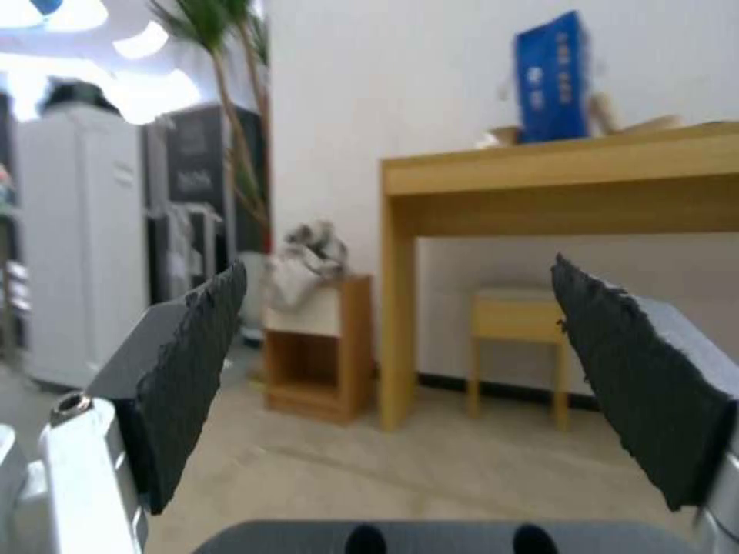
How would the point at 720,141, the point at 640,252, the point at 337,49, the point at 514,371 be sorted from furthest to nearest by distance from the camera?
the point at 337,49 > the point at 514,371 > the point at 640,252 > the point at 720,141

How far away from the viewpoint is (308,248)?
1.46 metres

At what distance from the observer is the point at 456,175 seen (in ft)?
4.47

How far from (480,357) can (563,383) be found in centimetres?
35.8

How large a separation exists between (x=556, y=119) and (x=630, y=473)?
0.92m

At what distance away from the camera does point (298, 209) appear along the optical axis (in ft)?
7.58

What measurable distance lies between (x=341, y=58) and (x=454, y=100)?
27.58 inches

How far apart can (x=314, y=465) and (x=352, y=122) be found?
1.39 m

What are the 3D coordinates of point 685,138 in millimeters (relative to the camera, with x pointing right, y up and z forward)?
(882, 292, 1048)

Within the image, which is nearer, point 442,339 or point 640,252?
point 640,252

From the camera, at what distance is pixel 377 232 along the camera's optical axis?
6.720 feet

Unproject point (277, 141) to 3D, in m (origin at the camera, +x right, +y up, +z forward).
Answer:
(-0.573, 0.627, 2.308)

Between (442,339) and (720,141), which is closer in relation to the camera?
(720,141)

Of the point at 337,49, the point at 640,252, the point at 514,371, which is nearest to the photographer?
the point at 640,252

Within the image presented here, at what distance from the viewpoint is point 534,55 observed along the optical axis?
52.68 inches

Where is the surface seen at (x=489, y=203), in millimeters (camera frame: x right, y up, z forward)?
(478, 221, 1504)

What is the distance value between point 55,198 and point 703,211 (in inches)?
107.66

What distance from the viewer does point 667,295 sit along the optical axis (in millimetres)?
1413

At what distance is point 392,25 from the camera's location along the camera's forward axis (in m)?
1.93

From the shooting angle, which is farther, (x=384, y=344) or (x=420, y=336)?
(x=420, y=336)

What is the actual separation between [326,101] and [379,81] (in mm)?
348

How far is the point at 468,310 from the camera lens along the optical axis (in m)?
1.78

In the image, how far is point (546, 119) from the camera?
1380mm
